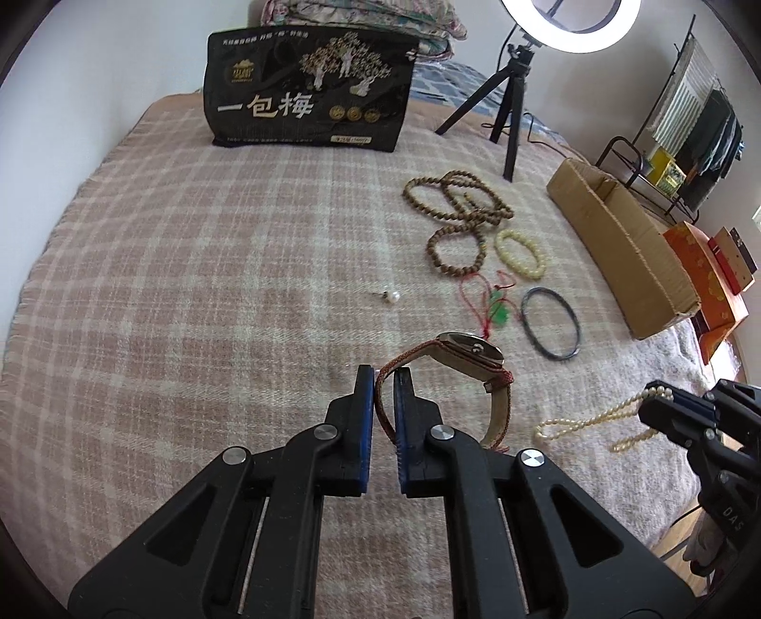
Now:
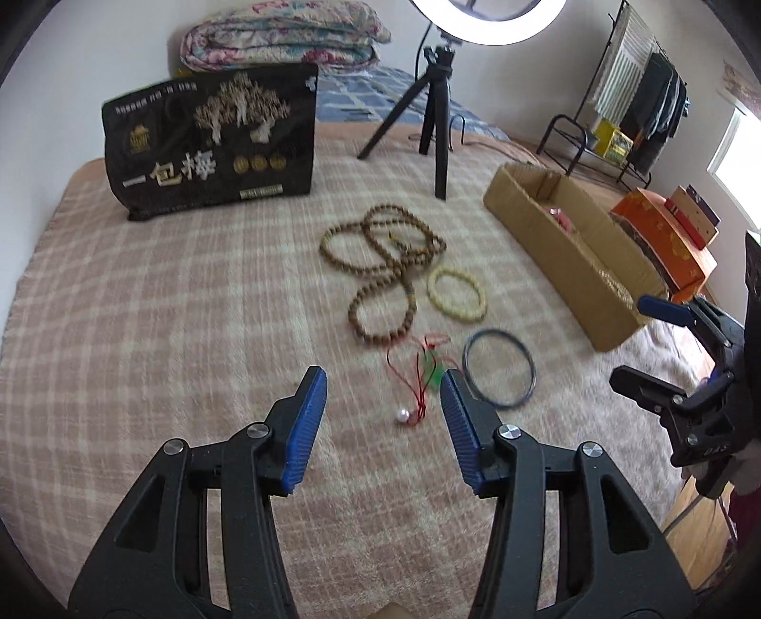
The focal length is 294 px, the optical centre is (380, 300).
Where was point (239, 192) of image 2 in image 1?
[330, 135]
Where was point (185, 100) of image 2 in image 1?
[294, 45]
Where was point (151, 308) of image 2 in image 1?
[233, 213]
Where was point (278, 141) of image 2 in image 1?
[374, 97]
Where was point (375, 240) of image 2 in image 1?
[452, 197]
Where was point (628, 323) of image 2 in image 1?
[665, 313]
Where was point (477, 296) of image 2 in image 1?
[536, 261]
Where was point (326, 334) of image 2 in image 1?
[405, 260]
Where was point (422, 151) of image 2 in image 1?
[493, 139]
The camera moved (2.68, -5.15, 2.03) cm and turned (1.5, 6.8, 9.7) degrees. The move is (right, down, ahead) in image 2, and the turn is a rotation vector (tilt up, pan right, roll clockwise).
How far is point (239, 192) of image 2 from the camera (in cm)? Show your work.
Match in image 1: (330, 135)
Lens distortion: too large to triangulate
Estimated depth ≈ 26.9 cm
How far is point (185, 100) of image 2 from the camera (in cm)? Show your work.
Match in image 1: (294, 45)
Lens distortion: too large to triangulate
Estimated depth ≈ 18.1 cm
